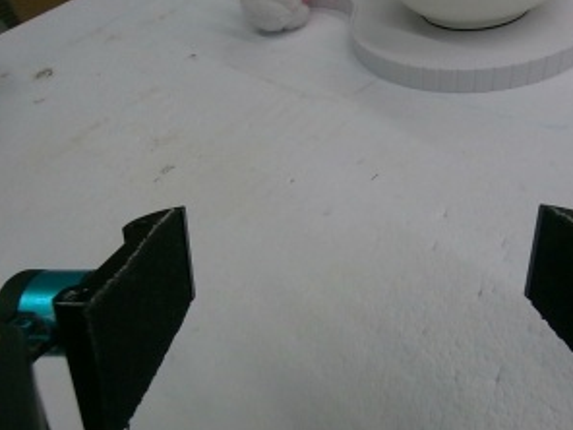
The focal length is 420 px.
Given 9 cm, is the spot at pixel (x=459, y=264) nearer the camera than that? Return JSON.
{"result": false}
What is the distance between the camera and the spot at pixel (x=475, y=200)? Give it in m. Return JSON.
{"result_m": 0.19}
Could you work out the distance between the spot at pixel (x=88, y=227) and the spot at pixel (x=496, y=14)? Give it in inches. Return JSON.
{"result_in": 10}
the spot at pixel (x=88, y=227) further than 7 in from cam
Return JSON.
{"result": true}
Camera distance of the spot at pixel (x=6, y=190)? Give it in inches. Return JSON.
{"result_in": 11}
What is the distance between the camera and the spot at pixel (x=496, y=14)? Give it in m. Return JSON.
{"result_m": 0.24}
